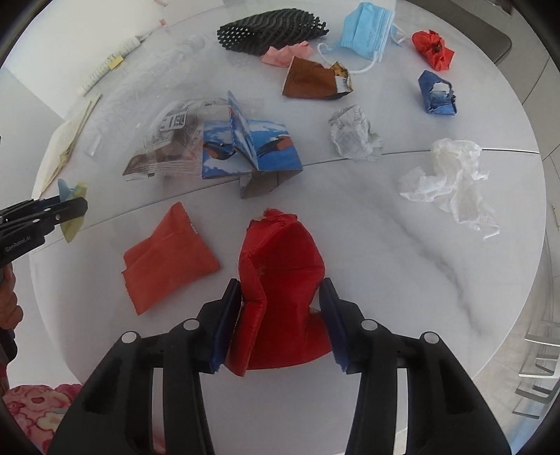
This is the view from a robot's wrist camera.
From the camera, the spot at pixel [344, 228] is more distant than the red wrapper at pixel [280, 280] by 3.1 cm.
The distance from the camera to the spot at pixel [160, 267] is 13.4 cm.
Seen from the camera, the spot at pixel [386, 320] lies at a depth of 11.8 cm.
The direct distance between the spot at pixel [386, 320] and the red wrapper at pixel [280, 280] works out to 7.7 cm.
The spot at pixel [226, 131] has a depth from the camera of 13.3 cm.
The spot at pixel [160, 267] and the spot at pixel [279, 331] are 9.3 cm apart.
